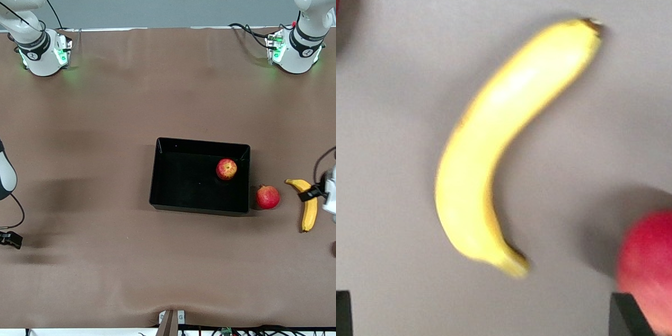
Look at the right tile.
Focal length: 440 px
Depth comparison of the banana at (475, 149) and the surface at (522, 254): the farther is the surface at (522, 254).
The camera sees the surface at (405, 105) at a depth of 322 millimetres.
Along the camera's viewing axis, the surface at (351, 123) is 335 millimetres out.
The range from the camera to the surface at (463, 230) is 306 millimetres.
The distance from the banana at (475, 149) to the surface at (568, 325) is 170 millimetres.
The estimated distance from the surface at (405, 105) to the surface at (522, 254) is 144 millimetres.
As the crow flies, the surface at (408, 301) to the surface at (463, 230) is 112 millimetres.
